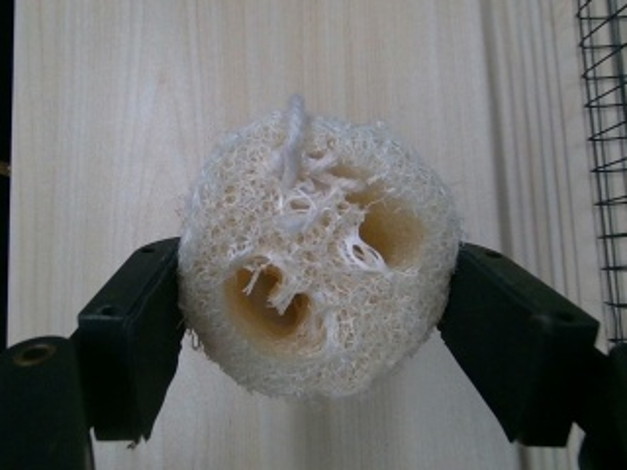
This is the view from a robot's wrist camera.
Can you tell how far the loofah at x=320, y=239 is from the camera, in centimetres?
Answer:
The camera sees the loofah at x=320, y=239 at a depth of 8.2 centimetres.
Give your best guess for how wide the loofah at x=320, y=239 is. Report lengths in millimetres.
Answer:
Edge to edge, the loofah at x=320, y=239 spans 56 millimetres.
